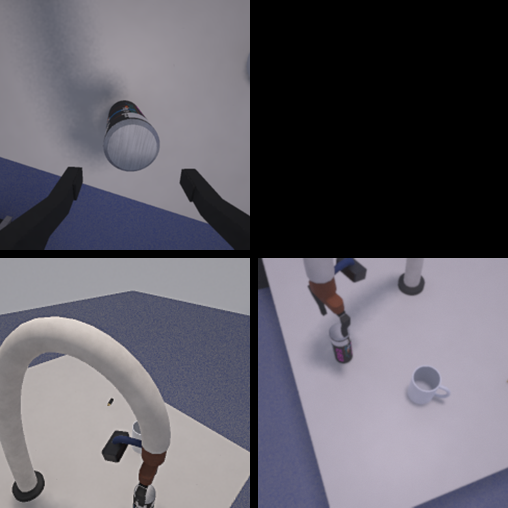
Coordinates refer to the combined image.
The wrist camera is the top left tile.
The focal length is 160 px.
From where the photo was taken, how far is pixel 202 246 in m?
1.263

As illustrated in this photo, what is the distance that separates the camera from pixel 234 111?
0.940 feet

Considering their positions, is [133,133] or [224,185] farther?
[224,185]

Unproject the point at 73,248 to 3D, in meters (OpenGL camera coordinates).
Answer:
(-0.380, -0.915, -1.198)

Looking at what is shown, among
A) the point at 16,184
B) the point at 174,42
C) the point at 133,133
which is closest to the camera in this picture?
the point at 133,133

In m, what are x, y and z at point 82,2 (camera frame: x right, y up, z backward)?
(-0.060, 0.172, -0.228)

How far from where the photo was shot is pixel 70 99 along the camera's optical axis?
263 mm

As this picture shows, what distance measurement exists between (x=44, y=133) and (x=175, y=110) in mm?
228

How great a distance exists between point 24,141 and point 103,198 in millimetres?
934

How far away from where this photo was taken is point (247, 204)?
34.6 cm

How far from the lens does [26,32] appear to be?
0.765 ft

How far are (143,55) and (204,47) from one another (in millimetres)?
96

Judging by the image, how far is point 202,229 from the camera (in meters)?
1.214

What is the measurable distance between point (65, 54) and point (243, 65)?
28.0 cm

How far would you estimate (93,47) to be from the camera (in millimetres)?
244

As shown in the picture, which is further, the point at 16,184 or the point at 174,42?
the point at 16,184

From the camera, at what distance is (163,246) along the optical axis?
4.073 feet
